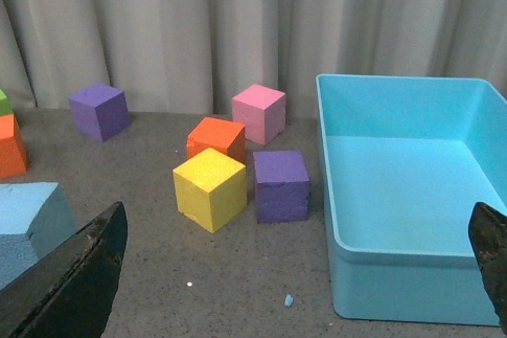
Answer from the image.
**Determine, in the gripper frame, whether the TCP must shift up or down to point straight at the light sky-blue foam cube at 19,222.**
Down.

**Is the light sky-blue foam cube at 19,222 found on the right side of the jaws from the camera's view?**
No.

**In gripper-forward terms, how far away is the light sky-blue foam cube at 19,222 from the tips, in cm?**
16.1 centimetres.

